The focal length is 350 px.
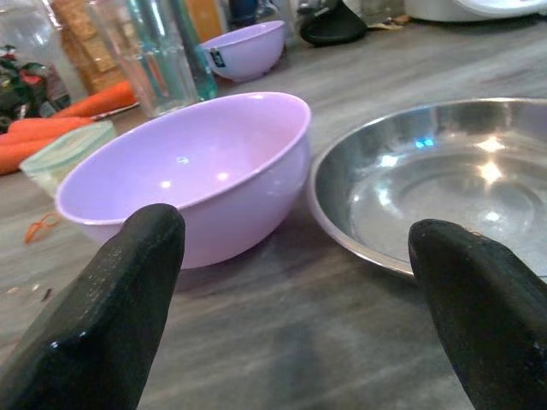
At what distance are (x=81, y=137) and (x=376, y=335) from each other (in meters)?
0.33

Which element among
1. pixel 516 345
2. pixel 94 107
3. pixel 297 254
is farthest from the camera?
pixel 94 107

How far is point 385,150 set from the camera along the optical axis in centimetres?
21.4

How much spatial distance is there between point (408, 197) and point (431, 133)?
5.0 centimetres

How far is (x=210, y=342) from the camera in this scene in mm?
152

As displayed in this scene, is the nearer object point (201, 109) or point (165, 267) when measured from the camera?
point (165, 267)

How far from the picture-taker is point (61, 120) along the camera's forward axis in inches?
18.90

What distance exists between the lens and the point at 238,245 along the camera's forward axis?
15.9 cm

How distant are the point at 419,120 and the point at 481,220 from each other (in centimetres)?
7.8

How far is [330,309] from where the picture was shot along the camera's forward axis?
0.492ft

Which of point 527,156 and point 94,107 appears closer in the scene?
point 527,156

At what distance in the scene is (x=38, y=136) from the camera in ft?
1.50

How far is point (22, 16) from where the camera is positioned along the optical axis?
0.58 metres

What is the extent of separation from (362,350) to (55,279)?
200 mm

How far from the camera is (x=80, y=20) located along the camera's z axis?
55.8 cm

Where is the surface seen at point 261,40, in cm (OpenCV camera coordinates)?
(-2.2, -22.7, 48.2)

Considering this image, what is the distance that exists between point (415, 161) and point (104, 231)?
0.17m

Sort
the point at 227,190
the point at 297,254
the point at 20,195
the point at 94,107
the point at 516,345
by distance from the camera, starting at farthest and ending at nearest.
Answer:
the point at 94,107, the point at 20,195, the point at 297,254, the point at 227,190, the point at 516,345

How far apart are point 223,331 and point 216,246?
0.04m

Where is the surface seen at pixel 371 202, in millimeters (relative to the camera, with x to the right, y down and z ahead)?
(52, -1, 190)

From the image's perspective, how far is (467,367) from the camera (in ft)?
0.24

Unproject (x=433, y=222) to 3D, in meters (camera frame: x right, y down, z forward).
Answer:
(0.042, 0.005, 0.093)

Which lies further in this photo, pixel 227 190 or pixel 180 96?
pixel 180 96
